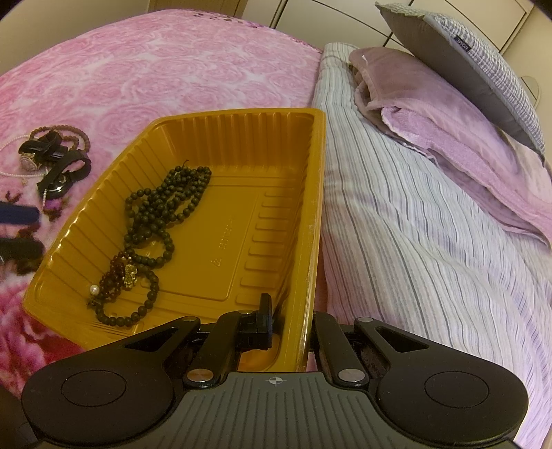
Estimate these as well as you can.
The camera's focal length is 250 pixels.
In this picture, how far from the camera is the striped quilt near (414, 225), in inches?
9.0 in
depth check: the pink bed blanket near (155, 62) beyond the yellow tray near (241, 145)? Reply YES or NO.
YES
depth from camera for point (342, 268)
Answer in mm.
217 mm
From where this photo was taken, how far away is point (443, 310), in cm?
15.4 cm
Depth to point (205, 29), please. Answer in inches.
27.4 in
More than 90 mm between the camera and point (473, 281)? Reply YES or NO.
YES
